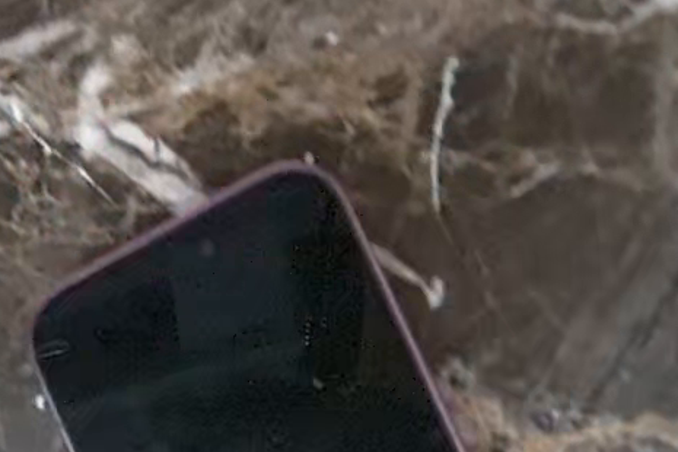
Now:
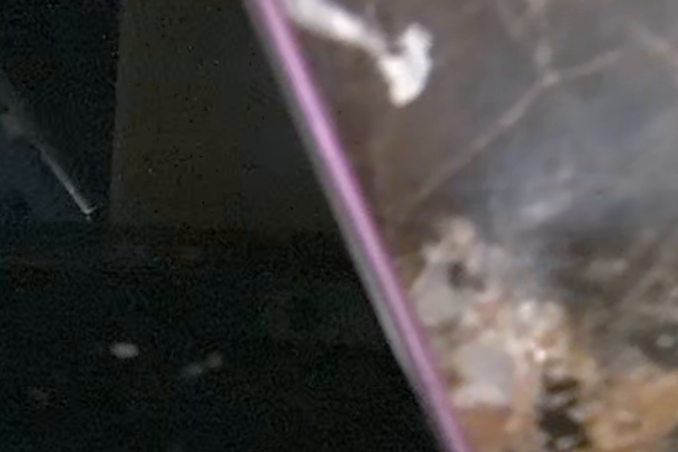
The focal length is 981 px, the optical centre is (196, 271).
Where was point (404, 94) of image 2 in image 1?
[434, 304]
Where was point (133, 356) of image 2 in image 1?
[321, 386]
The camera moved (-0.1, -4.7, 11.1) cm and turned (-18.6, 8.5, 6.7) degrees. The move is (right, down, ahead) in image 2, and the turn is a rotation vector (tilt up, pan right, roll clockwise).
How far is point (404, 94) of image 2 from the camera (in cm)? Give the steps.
Same point in image 1: (434, 304)
Lens distortion: small, but non-square pixels can throw off triangulation
Depth ≈ 7.5 cm
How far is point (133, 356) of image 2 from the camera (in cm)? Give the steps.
Same point in image 1: (321, 386)
Lens distortion: small, but non-square pixels can throw off triangulation
Depth ≈ 8.3 cm
